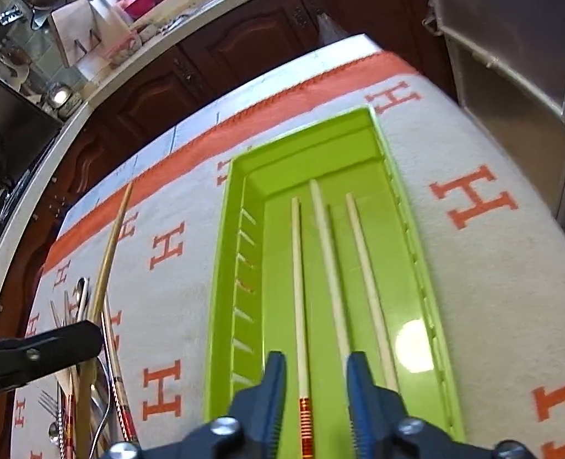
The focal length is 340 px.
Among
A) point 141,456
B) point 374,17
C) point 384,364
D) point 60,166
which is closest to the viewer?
point 141,456

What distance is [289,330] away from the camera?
0.200 m

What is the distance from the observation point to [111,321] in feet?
1.004

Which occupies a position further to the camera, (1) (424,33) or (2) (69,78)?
(2) (69,78)

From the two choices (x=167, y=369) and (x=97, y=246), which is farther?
(x=97, y=246)

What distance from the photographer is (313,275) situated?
0.216 meters

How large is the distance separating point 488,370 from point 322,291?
11.0 cm

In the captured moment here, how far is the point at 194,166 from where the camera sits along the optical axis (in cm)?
39.5

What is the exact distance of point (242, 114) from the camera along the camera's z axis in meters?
0.417

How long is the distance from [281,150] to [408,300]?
14.7 cm

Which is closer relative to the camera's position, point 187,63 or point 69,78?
point 187,63

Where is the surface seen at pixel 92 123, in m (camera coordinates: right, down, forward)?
(-0.602, -0.352, 0.912)

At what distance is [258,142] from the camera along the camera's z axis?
354mm

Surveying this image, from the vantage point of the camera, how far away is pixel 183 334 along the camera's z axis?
9.65 inches

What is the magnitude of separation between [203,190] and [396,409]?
0.304 metres

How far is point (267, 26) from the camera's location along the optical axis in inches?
32.99

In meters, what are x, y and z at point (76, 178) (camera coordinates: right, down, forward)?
(-0.563, -0.156, 0.792)

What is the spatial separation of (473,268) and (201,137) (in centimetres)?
37.6

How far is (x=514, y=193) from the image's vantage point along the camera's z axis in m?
0.181

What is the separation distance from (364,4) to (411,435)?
1033 mm

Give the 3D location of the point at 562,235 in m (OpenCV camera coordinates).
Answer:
(0.169, -0.003, 0.154)

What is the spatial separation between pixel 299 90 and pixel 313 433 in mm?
363

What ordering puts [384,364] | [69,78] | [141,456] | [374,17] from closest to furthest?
1. [141,456]
2. [384,364]
3. [374,17]
4. [69,78]
